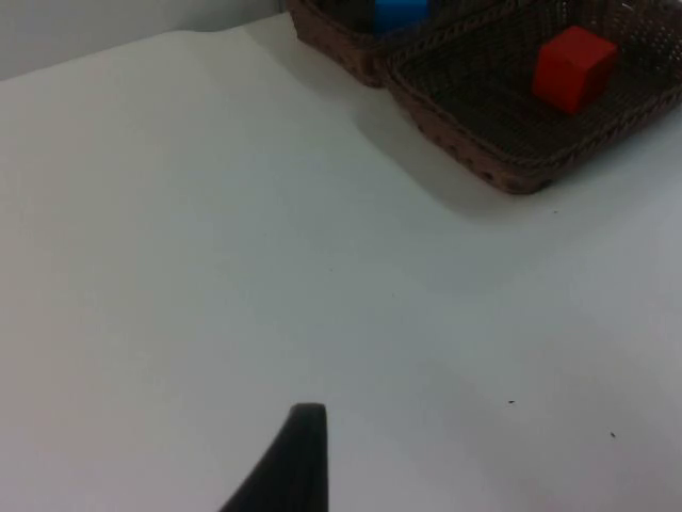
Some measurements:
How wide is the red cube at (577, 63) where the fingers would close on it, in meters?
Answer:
It's about 0.069 meters across.
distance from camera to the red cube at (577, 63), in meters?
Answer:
It's about 0.559 meters away.
